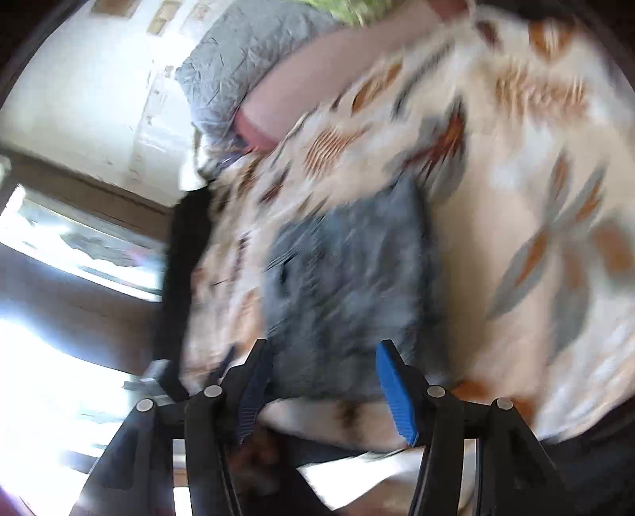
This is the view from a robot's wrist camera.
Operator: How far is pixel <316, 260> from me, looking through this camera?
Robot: 10.0 inches.
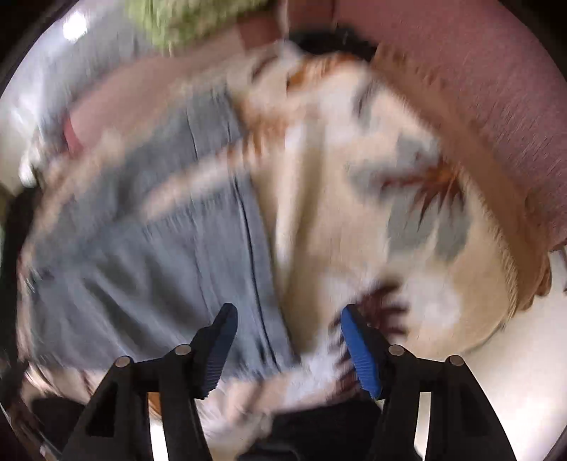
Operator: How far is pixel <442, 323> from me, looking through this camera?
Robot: 5.2 inches.
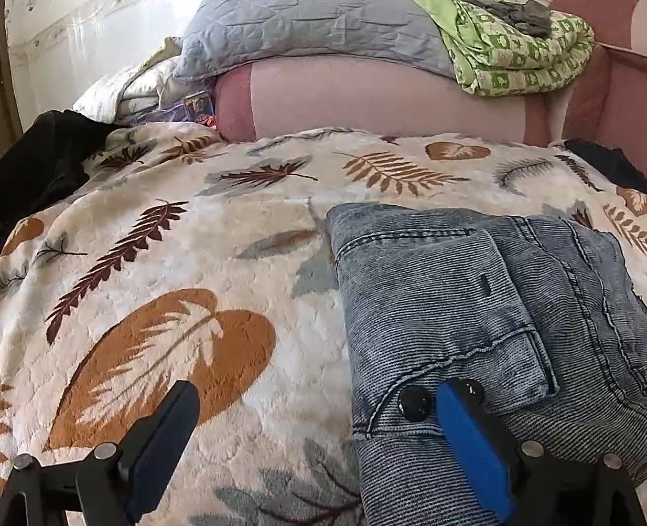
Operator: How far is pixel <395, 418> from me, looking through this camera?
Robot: 4.5 inches.
